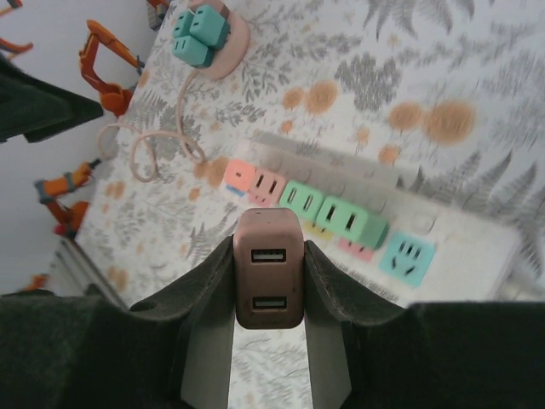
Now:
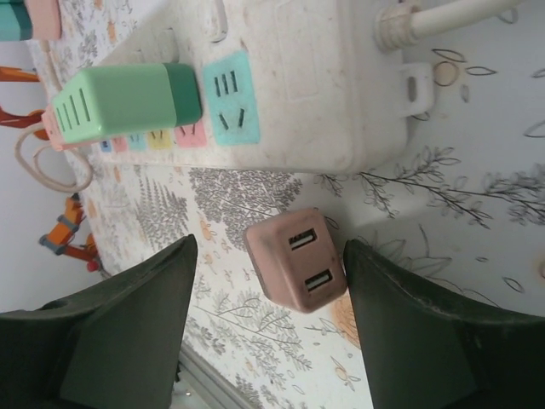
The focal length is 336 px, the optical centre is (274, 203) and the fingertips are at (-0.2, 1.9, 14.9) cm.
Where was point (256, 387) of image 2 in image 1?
out of view
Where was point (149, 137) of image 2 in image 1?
[307, 222]
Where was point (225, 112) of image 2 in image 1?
[398, 260]
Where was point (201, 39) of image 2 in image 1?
[407, 222]
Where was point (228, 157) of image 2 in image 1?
[383, 280]
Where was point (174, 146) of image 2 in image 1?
[333, 243]
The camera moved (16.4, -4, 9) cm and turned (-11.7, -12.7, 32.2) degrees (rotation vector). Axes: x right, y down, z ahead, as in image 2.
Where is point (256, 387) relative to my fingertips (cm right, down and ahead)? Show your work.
In image 1: out of view, so can't triangulate
Depth by eye ≈ 28.1 cm
Right of the camera = (x - centre x) * depth / focal length = (256 - 274) * 28.1 / 336 = -1.5 cm
Down from the camera = (y - centre y) * depth / focal length = (387 - 203) * 28.1 / 336 = 15.4 cm
From the fingertips = (right, down, depth) - fingertips = (-1.5, 15.4, 28.1) - (-0.2, 1.9, 14.9) = (-1.3, 13.5, 13.2) cm
Between the fingers? no
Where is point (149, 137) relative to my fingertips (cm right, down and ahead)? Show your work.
In image 1: (307, 222)
Lens distortion: small
With the camera's turn undone = (307, 222) rotated by (11.7, 12.7, -32.2) degrees = (368, 112)
Parallax in x = 368 - 149 = 219 px
Pixels from centre = 368 - 274 = 94 px
Depth = (focal length * move right - pixels from centre * move ahead) / parallax = (336 * 16.4 - 94 * 9) / 219 = (5510.4 - 846) / 219 = 4664.4 / 219 = 21.3 cm
Right of the camera = (x - centre x) * depth / focal length = (149 - 274) * 21.3 / 336 = -7.9 cm
Down from the camera = (y - centre y) * depth / focal length = (137 - 203) * 21.3 / 336 = -4.2 cm
From the fingertips = (right, down, depth) - fingertips = (-7.9, -4.2, 21.3) - (-0.2, 1.9, 14.9) = (-7.7, -6.1, 6.4) cm
Between the fingers? no
